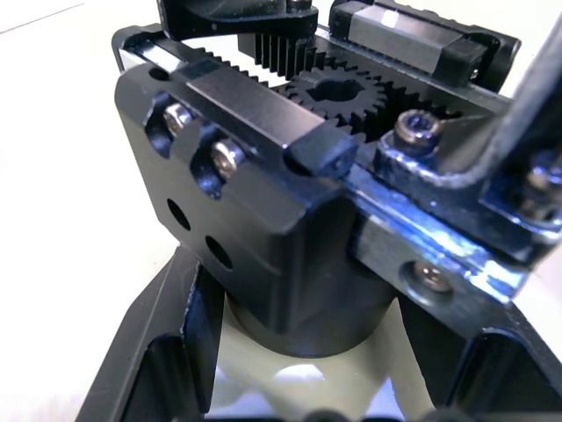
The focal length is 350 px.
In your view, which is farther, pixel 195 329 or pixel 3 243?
pixel 3 243

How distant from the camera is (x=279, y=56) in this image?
0.266 ft

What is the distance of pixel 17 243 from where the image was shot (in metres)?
0.106

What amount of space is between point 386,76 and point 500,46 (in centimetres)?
2.2

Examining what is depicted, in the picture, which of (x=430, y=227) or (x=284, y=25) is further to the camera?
(x=284, y=25)

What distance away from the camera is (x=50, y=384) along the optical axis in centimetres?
8.2

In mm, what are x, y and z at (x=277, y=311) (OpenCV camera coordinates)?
(0, 18, 59)

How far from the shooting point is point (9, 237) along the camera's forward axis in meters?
0.107

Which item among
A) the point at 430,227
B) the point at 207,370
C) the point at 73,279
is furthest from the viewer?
the point at 73,279

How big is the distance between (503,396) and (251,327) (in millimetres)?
54

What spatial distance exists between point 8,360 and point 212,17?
0.095 meters

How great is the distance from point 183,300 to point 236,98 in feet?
0.122

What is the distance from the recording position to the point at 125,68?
2.91 inches

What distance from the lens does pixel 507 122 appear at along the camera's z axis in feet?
0.117

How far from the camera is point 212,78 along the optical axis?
0.061 m

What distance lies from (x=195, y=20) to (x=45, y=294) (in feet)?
0.277

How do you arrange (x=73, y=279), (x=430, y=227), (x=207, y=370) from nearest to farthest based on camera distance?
(x=430, y=227)
(x=207, y=370)
(x=73, y=279)

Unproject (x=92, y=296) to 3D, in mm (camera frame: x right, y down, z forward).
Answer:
(-53, 25, 96)

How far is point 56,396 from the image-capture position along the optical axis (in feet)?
0.263

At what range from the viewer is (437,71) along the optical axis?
0.218ft

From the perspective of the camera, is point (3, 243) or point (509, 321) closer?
point (509, 321)

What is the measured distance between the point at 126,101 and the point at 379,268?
0.174 ft

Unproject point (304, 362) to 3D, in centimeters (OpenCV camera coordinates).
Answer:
(0.6, 4.0, 9.0)
